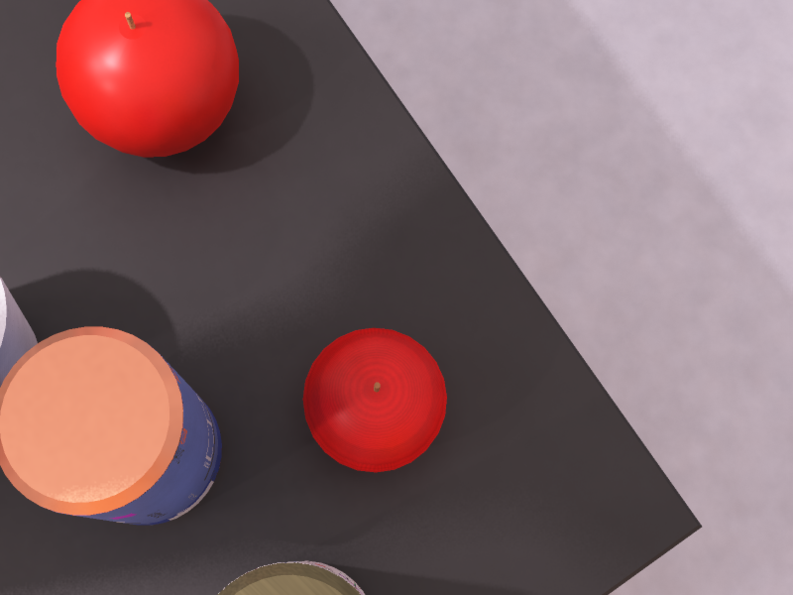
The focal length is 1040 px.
Report the depth value at the point at 472,27.
1) 93.0 centimeters
2) 130.3 centimeters
Answer:
2
The point at 330,472 is further than the point at 167,458 by how much?
1) 11.9 centimeters
2) 26.1 centimeters
3) 2.5 centimeters
4) 5.4 centimeters
Answer:
1
From where this photo was taken, how far away is the can at 106,429?
1) 71.9 centimeters
2) 145.0 centimeters
3) 35.7 centimeters
Answer:
3
How far into the scene is the point at 140,28, counting from the camera?
1) 4.9 centimeters
2) 21.3 centimeters
3) 10.3 centimeters
4) 44.4 centimeters
Answer:
4
How long would a straight line from the point at 204,184 to the can at 106,429 be?
1) 18.2 centimeters
2) 26.5 centimeters
Answer:
1
